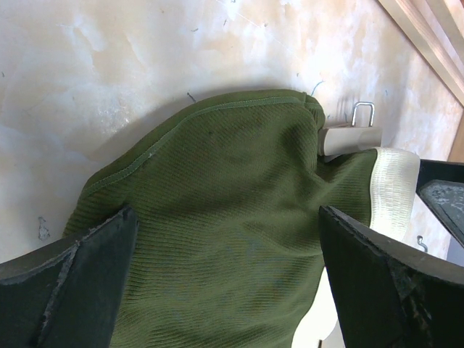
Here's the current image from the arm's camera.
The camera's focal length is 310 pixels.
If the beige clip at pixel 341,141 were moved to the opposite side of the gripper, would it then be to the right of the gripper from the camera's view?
No.
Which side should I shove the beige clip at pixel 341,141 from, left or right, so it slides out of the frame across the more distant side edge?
Right.
